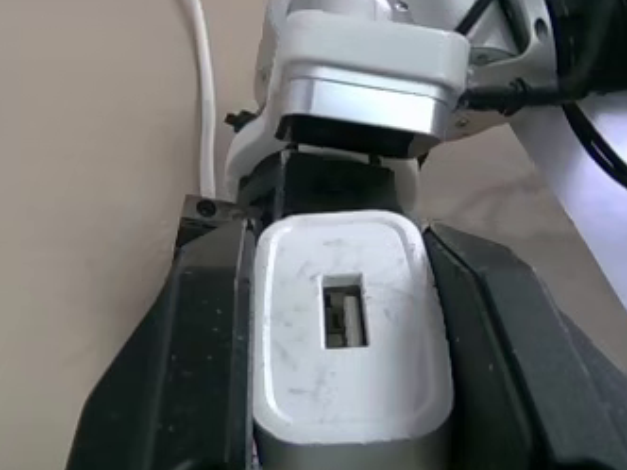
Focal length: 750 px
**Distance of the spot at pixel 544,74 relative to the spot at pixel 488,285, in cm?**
Approx. 22.7 cm

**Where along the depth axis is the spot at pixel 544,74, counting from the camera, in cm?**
Approx. 28.4 cm

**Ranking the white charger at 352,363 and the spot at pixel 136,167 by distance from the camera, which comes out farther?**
The spot at pixel 136,167

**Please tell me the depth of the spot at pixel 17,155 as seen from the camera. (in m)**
Approx. 0.338 m

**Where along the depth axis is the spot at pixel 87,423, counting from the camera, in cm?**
Approx. 6.4 cm

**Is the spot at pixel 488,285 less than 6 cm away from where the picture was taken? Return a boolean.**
False

